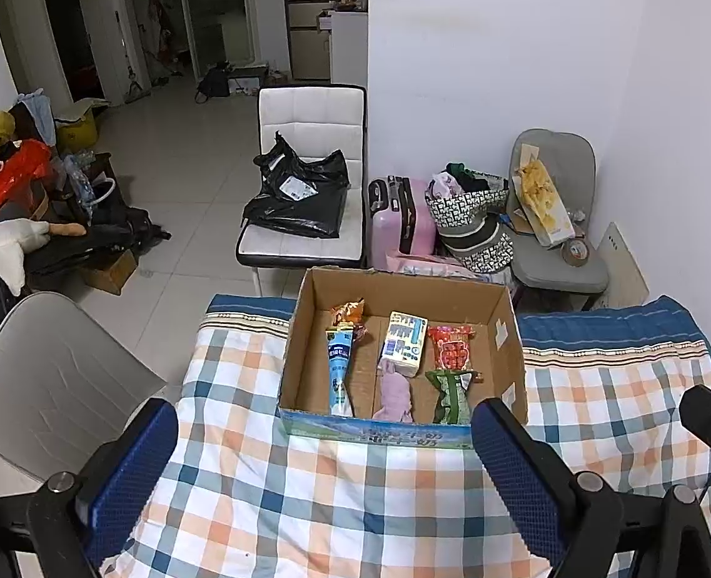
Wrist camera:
The image puts the spot at (x=385, y=573) at a depth of forty centimetres.
The image puts the spot at (x=165, y=301) at a depth of one hundred sixty-four centimetres.
The image puts the spot at (x=78, y=141) at a depth of two hundred sixty-one centimetres.
The image puts the spot at (x=74, y=432) at a depth of sixty-three centimetres.
The image puts the spot at (x=198, y=12) at a depth of three hundred twenty-three centimetres.
